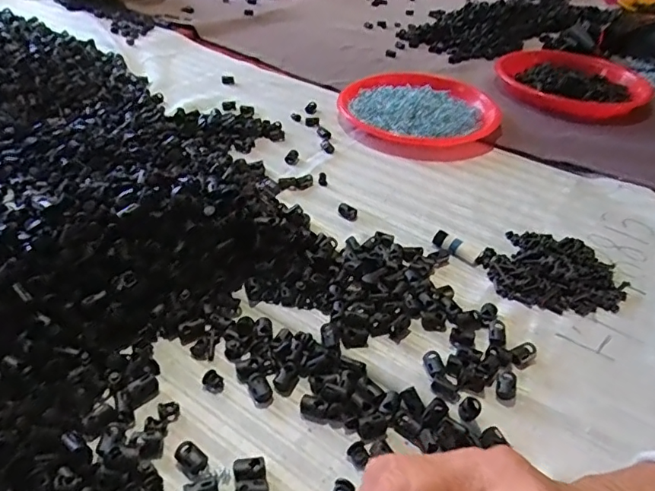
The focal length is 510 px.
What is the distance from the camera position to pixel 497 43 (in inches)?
34.21

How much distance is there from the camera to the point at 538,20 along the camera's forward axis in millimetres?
897

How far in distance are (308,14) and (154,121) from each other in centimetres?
55.6

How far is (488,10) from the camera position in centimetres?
91.8

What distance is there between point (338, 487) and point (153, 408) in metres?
0.139

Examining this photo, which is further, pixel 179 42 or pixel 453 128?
pixel 179 42

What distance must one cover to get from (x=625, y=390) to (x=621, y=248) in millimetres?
169

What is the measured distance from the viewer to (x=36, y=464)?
0.309m

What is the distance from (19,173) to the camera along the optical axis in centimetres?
55.5

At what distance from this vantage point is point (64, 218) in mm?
421

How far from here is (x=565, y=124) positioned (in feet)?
2.185

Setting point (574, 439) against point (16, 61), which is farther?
point (16, 61)

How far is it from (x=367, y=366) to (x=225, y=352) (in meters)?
0.109

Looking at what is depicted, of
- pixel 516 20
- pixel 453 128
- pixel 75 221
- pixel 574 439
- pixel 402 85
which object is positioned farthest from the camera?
pixel 516 20

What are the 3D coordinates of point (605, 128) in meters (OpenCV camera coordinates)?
(0.358, -0.151, 0.634)

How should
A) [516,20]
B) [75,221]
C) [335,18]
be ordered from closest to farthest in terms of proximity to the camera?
[75,221]
[516,20]
[335,18]

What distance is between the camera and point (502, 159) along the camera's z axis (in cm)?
62.2

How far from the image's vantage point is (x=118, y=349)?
0.387m

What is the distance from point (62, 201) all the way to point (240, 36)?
62.8cm

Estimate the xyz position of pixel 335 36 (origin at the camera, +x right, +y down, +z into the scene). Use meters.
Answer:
(0.017, -0.409, 0.996)

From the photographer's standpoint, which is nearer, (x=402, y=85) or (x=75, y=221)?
(x=75, y=221)

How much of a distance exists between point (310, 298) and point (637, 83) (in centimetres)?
57.1

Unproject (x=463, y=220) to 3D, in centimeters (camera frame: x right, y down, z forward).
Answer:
(14.5, -2.6, 53.2)
